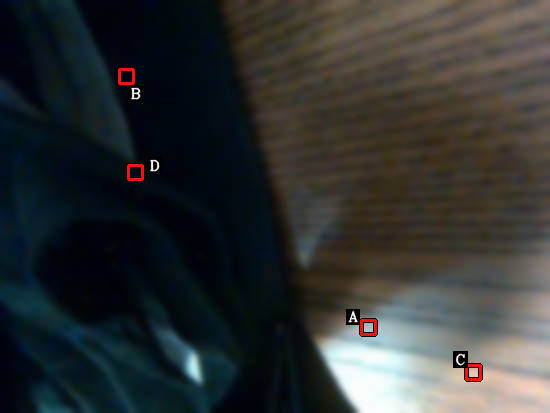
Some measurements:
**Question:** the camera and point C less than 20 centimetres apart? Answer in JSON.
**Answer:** {"estimate": true}

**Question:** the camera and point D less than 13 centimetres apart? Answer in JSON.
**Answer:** {"estimate": true}

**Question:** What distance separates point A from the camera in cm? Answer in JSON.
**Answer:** {"estimate_cm": 8.2}

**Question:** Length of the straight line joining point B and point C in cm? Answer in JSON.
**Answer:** {"estimate_cm": 8.9}

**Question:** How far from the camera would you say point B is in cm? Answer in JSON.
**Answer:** {"estimate_cm": 7.0}

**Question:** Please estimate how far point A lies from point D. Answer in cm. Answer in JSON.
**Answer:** {"estimate_cm": 6.1}

